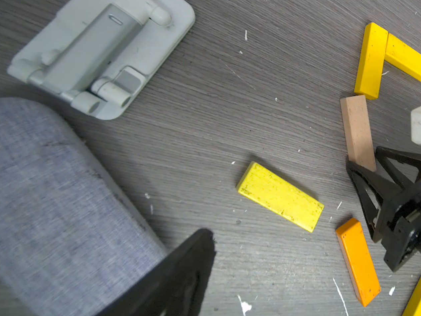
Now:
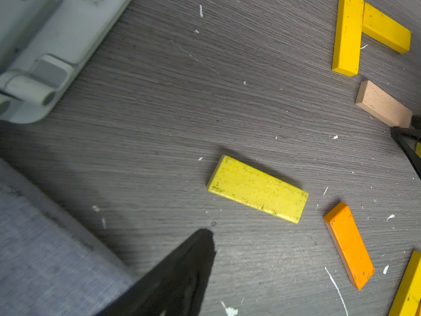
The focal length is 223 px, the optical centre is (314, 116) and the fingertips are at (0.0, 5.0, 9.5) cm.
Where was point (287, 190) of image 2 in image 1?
[305, 200]
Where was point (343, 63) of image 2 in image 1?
[364, 87]
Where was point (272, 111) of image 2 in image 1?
[297, 126]
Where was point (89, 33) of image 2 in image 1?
[160, 50]
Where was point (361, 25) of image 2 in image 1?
[384, 53]
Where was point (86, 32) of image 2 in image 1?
[158, 50]
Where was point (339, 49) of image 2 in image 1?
[361, 74]
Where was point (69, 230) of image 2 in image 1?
[130, 211]
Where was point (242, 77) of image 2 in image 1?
[274, 94]
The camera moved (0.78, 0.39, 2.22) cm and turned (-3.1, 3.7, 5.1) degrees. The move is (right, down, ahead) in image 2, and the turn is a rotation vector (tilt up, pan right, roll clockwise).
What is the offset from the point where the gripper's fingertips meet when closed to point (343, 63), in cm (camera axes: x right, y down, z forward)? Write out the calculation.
Match in image 1: (364, 87)
Lens distortion: small
Corrected for the turn = (364, 87) rotated by (3.1, -3.7, -5.1) degrees = (346, 71)
Disparity in y = 71 − 63 = 8 px, too small to triangulate
Estimated depth ≈ 24.9 cm
Right of the camera ≈ 3.2 cm
Down from the camera ≈ -5.6 cm
Offset = (right, down, depth) − fingertips = (3.2, -5.6, 24.9) − (0.0, 5.0, 9.5) = (3.2, -10.6, 15.4) cm
If I closed now, would that point be between the fingertips? no
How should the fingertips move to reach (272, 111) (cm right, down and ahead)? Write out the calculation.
Match in image 1: (297, 126)
Lens distortion: small
Corrected for the turn = (297, 126) rotated by (3.1, -3.7, -5.1) degrees = (283, 116)
Disparity in x = 283 − 272 = 11 px
Pixels from centre = 283 − 314 = -31 px
Depth = (focal length × move right − pixels from centre × move ahead) ÷ disparity = (223 × 0.78 − (-31) × 2.22) ÷ 11 = (173.94 − (-68.82)) ÷ 11 = 242.76 ÷ 11 = 22.1 cm
Right of the camera = (x − centre x) × depth ÷ focal length = (272 − 314) × 22.1 ÷ 223 = -4.2 cm
Down from the camera = (y − centre y) × depth ÷ focal length = (111 − 116) × 22.1 ÷ 223 = -0.5 cm
Offset = (right, down, depth) − fingertips = (-4.2, -0.5, 22.1) − (0.0, 5.0, 9.5) = (-4.2, -5.5, 12.6) cm
If I closed now, would that point be between the fingertips? no
